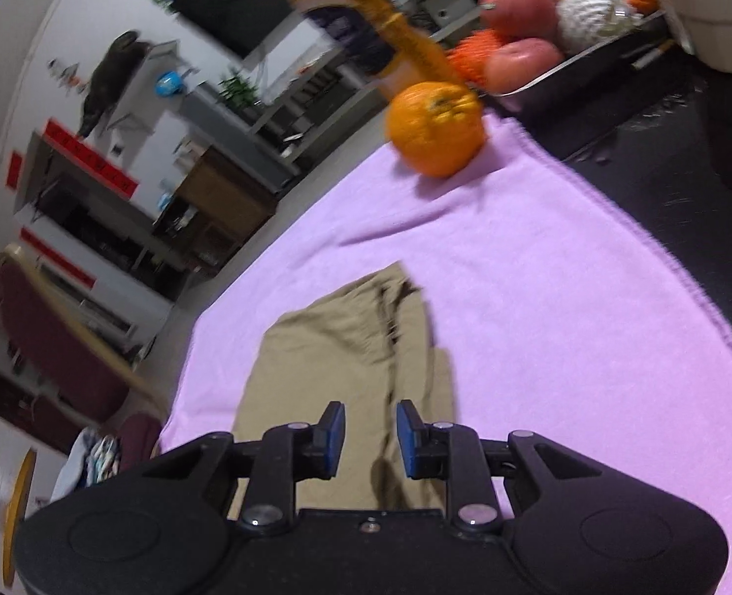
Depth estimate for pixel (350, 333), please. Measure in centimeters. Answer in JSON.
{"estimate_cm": 24}

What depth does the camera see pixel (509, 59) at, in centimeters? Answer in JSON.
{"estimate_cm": 25}

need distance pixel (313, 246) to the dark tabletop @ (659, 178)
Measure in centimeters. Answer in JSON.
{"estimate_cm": 37}

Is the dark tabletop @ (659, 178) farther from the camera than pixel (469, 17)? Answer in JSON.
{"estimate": false}

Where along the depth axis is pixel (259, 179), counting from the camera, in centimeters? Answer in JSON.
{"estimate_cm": 223}

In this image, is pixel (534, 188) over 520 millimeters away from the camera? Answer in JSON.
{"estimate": false}

